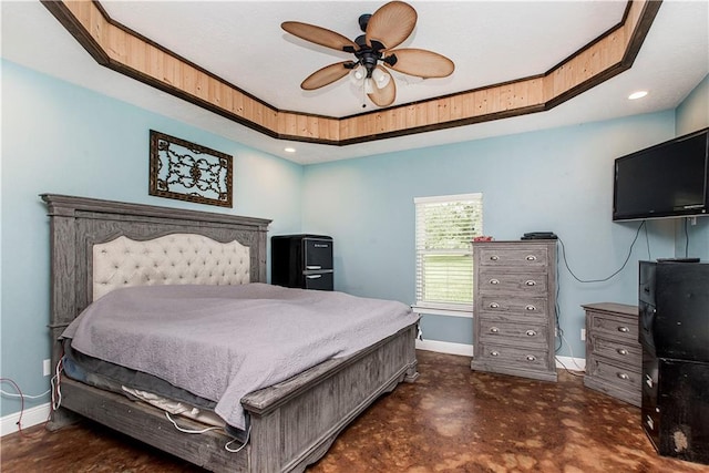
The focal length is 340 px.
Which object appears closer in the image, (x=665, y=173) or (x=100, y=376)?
(x=100, y=376)

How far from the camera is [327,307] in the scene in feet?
8.71

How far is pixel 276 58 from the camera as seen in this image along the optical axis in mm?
2760

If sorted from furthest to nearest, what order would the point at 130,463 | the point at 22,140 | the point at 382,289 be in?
the point at 382,289 → the point at 22,140 → the point at 130,463

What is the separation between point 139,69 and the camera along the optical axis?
8.07ft

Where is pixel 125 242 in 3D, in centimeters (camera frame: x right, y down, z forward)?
(-187, 5, 276)

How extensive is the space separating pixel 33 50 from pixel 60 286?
155 cm

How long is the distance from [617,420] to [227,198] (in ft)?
13.2

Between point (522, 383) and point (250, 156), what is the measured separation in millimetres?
3842

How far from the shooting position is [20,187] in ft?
7.56

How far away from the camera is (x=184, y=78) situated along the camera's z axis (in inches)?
110

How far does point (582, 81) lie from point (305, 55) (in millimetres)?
2203

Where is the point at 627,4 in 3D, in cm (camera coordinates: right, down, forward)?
(168, -143, 209)

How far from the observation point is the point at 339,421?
2.08 metres

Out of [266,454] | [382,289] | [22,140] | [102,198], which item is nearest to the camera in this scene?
[266,454]

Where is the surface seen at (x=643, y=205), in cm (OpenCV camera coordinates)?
(243, -26, 285)

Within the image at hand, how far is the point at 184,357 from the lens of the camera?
1.72 meters

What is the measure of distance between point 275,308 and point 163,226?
151 cm

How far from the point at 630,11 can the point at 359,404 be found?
9.99ft

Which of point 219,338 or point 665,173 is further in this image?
point 665,173

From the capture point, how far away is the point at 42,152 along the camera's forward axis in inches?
95.1

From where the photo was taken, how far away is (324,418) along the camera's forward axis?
76.7 inches

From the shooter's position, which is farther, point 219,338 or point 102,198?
point 102,198
